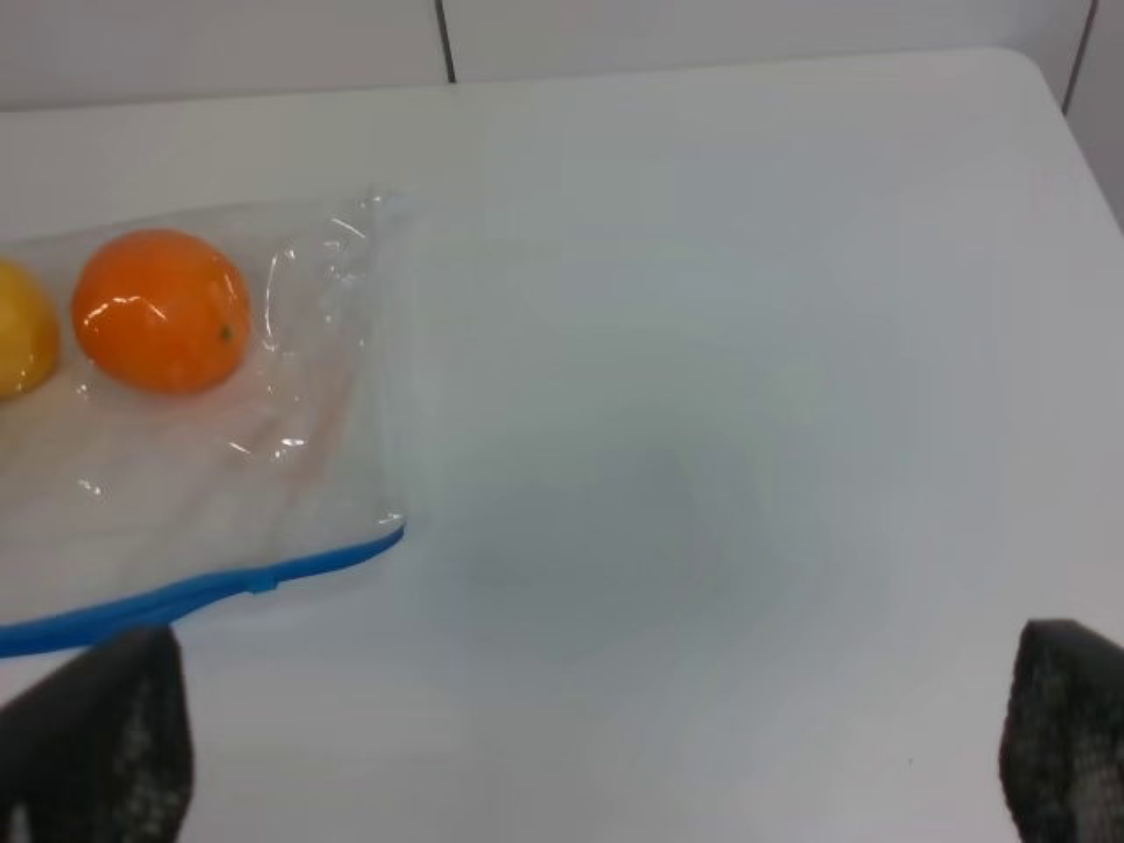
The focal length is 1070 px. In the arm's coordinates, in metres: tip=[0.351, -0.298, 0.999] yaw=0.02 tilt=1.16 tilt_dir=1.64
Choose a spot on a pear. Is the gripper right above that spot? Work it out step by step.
Pear: at (20, 352)
Where the gripper would land: below the picture
Gap right in the picture ≈ -0.259 m
Gap up in the picture ≈ 0.299 m
Picture right, in the arm's axes = (cos(yaw), sin(yaw)) = (cos(0.02), sin(0.02)) = (1.000, 0.020)
Picture up, in the arm's axes = (-sin(yaw), cos(yaw)) = (-0.020, 1.000)
Move = gap right · picture right + gap up · picture up = -0.259 · (1.000, 0.020) + 0.299 · (-0.020, 1.000) = (-0.265, 0.294) m
Goal = tip + move = (0.351, -0.298) + (-0.265, 0.294) = (0.086, -0.004) m
Distance to move = √((-0.265)² + 0.294²) = 0.396 m
Lined up (within 0.02 m)? 0.396 ≥ 0.02, so no
